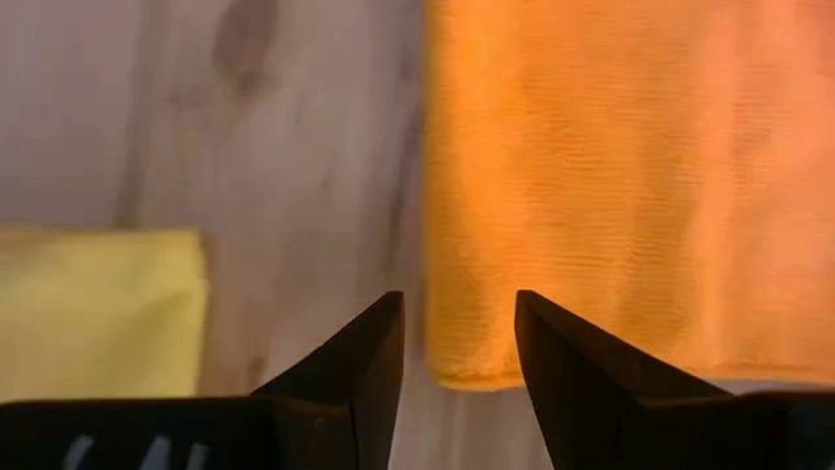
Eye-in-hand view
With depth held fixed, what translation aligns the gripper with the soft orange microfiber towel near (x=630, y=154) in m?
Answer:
Needs 0.052 m right and 0.034 m up to point at the soft orange microfiber towel near (x=630, y=154).
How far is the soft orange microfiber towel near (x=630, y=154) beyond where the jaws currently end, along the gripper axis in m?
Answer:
0.034 m.
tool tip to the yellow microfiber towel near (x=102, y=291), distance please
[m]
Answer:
The yellow microfiber towel near (x=102, y=291) is 0.109 m away.
